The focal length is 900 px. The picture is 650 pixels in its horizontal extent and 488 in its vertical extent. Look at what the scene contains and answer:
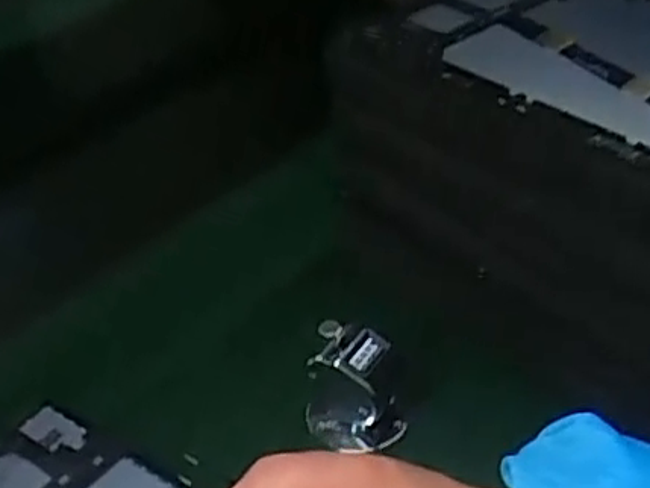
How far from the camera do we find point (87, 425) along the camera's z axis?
1.547 ft

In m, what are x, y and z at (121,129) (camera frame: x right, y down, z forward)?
(-0.250, -0.142, 1.162)

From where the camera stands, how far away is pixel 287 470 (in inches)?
13.40

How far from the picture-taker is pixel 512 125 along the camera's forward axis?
413mm

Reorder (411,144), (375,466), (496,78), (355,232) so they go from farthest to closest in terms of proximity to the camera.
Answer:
1. (355,232)
2. (411,144)
3. (496,78)
4. (375,466)

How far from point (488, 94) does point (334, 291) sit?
185mm

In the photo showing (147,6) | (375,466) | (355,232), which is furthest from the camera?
(147,6)

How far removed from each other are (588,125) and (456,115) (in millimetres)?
72

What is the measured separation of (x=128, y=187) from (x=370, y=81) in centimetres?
77.8

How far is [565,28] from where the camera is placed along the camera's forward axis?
472 mm

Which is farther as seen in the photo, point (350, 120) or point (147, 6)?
point (147, 6)

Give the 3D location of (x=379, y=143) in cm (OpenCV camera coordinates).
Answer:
(3.0, -5.5, 50.0)

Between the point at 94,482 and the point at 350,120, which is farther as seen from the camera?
the point at 350,120

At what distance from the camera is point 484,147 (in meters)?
0.432

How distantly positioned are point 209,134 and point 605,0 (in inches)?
28.07

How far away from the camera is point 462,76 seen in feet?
1.429

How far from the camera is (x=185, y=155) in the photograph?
117.7 centimetres

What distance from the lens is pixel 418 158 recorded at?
47.8cm

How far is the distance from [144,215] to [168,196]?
5.6cm

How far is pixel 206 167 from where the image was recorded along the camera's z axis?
1.182 metres

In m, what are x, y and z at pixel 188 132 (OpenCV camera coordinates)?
(-0.167, -0.137, 1.147)

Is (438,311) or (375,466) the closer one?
(375,466)

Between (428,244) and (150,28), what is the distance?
2.559ft
